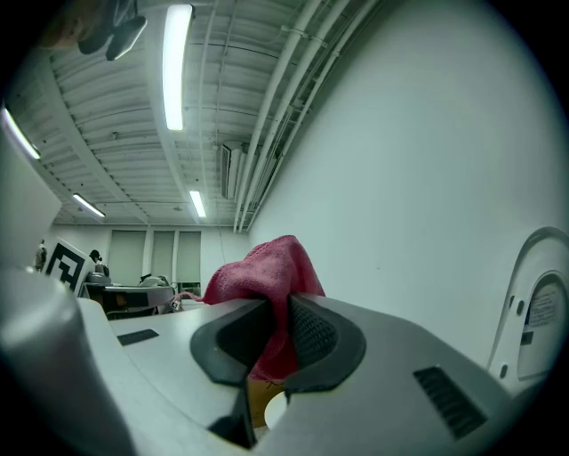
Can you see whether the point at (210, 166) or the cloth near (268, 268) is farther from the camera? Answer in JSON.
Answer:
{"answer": "point at (210, 166)"}
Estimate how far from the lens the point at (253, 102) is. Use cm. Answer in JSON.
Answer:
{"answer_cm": 123}
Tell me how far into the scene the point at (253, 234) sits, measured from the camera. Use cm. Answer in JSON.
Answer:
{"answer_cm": 354}
